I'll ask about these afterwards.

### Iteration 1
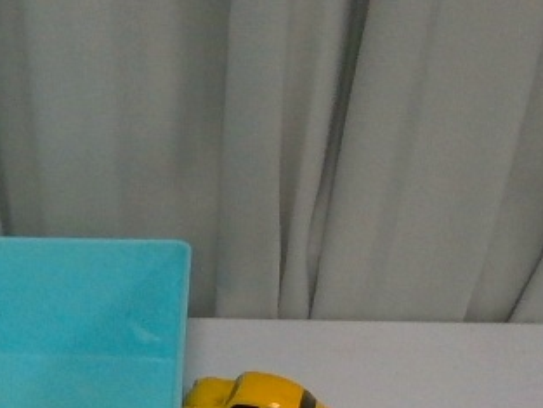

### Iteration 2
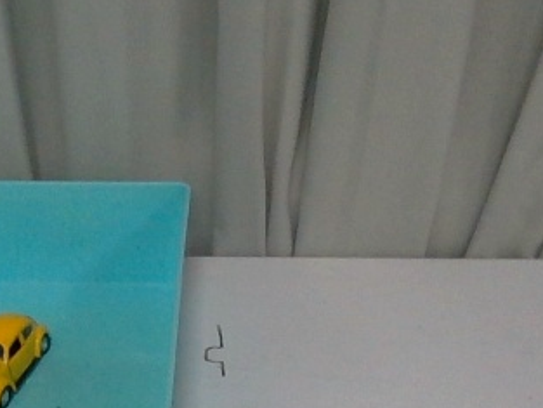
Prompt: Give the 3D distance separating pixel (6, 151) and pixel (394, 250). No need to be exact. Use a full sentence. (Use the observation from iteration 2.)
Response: The segment joining pixel (6, 151) and pixel (394, 250) has a length of 36 cm.

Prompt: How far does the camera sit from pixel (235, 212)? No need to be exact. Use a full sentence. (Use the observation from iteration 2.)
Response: Pixel (235, 212) appears at a camera distance of 60 cm.

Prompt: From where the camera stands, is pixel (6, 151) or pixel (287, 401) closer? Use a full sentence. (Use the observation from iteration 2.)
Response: Out of pixel (6, 151) and pixel (287, 401), closest to the camera is pixel (287, 401).

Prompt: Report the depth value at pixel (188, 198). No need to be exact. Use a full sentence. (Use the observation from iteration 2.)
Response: Pixel (188, 198) is at a depth of 57 cm.

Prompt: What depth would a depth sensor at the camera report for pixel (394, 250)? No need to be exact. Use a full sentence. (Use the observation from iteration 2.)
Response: The range from the camera to pixel (394, 250) is 65 cm.

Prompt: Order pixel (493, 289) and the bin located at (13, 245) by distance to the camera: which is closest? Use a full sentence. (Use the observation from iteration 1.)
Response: Of pixel (493, 289) and the bin located at (13, 245), the camera is closer to the bin located at (13, 245).

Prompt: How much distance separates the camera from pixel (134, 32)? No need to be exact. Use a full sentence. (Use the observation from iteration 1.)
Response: The distance between the lens and pixel (134, 32) is 49 cm.

